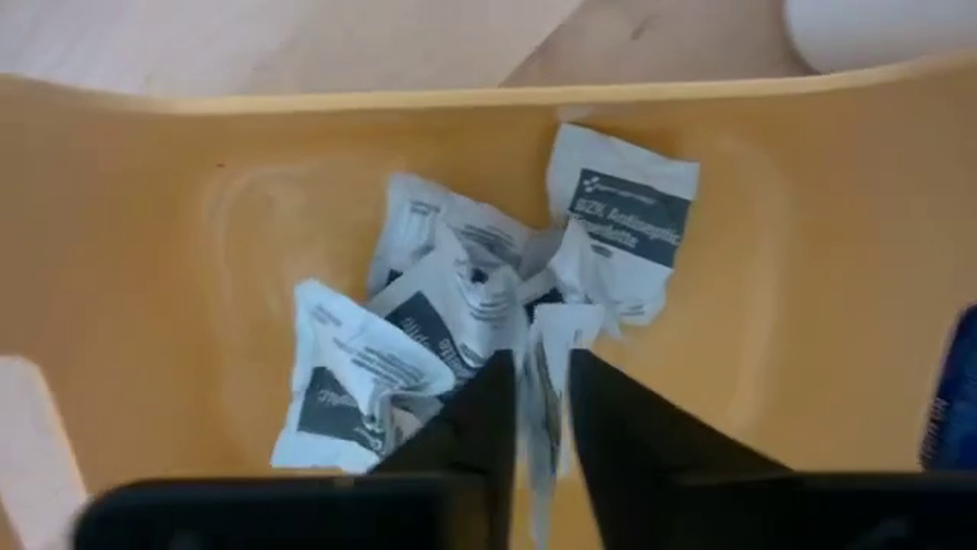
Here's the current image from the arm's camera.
> Horizontally speaking, is the yellow tray at (x=188, y=203) right of the tool tip? Write 1 for yes and 0 for no.
0
> How far is the dark blue label at (x=948, y=452) displaced sideways from the gripper fingers in metres?
Approximately 0.097 m to the right.
> In which direction and by how much should the end effector translate sideways to align with the thin white packet at (x=425, y=205) in metres?
My estimate is 0.026 m to the left.
> How far does the arm still need to advance before the fingertips are even with the yellow tray at (x=188, y=203) in metres?
0.030 m more.
> What forward distance along the approach axis separates the fingertips from the thin white packet at (x=425, y=205) in metres?
It's 0.018 m.
